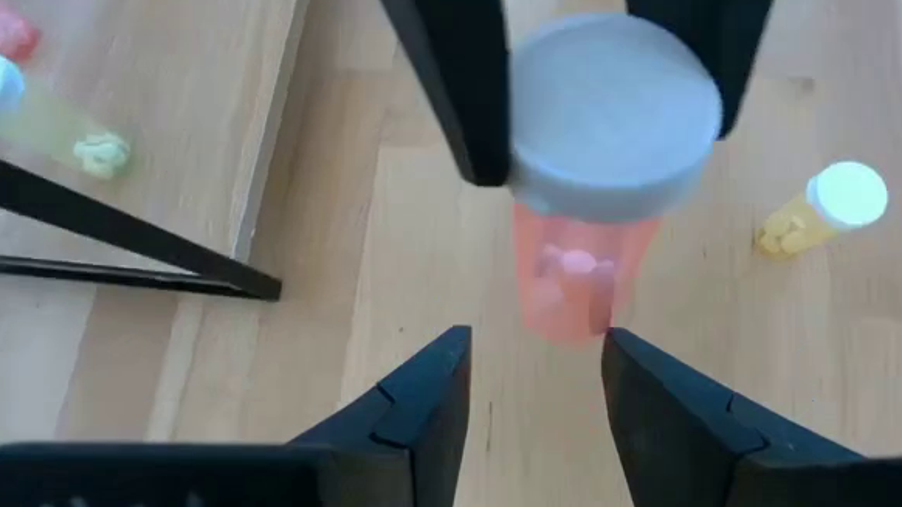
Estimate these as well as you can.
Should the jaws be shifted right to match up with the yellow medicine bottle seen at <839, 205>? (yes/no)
Yes.
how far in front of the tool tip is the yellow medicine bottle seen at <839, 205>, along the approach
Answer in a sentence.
The remaining forward travel before the fingers are even with the yellow medicine bottle seen at <839, 205> is 0.097 m.
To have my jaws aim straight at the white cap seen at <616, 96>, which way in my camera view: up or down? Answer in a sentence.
In the camera picture, the vertical way to aim at the white cap seen at <616, 96> is up.
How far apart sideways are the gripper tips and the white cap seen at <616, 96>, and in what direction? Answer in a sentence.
Measured left/right from the fingertips, the white cap seen at <616, 96> sits 0.005 m right.
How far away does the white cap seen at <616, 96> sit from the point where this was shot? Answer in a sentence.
The estimated depth of the white cap seen at <616, 96> from the camera is 0.062 m.
